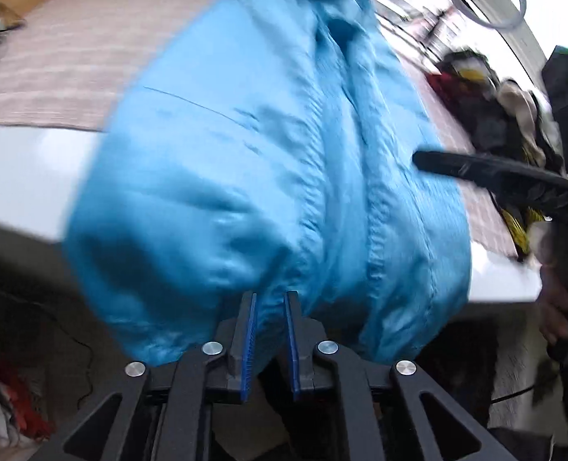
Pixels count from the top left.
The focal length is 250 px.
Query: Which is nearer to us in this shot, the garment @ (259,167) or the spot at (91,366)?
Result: The garment @ (259,167).
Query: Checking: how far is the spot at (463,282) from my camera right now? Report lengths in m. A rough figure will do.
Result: 0.18 meters.
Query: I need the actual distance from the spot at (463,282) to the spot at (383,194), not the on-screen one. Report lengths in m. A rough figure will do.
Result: 0.11 meters.
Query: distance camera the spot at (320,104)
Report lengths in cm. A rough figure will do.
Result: 19 centimeters.
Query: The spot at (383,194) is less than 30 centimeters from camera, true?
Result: Yes.
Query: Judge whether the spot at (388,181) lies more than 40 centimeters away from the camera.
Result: No.
